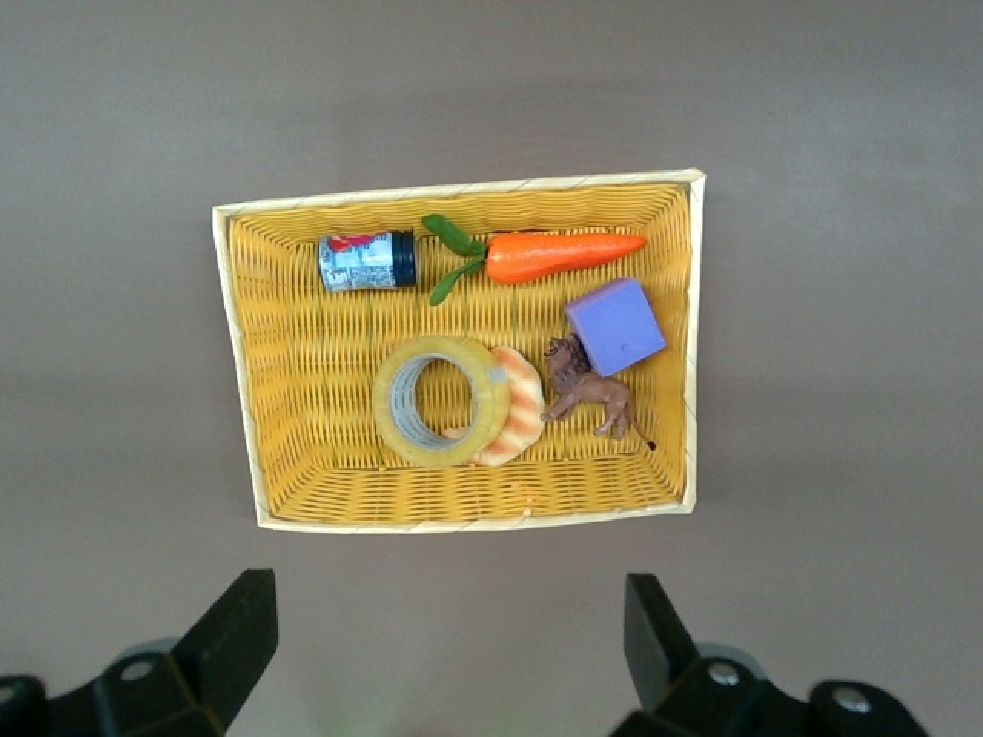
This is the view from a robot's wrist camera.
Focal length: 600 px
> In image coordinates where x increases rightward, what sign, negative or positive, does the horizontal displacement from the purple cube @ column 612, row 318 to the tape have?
negative
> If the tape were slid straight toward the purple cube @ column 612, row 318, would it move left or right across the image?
right
